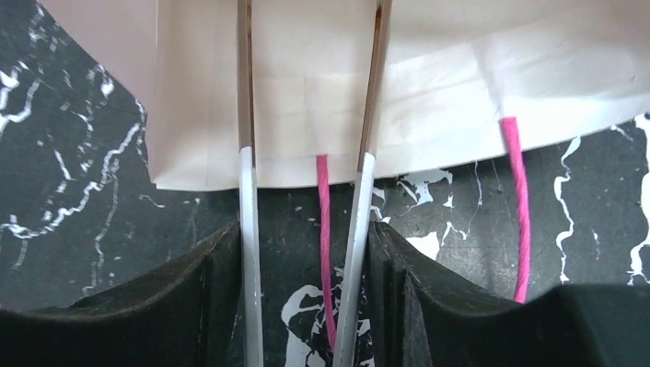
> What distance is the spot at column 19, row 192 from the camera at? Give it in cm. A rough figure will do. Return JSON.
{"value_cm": 19}
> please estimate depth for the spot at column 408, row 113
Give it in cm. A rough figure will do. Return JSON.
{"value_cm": 16}
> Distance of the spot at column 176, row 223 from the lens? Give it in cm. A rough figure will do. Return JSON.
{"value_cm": 18}
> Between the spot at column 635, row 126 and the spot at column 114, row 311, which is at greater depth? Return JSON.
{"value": "spot at column 635, row 126"}
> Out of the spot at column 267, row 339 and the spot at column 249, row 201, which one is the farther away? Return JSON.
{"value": "spot at column 267, row 339"}
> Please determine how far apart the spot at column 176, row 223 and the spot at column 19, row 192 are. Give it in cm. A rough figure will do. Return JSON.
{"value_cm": 8}
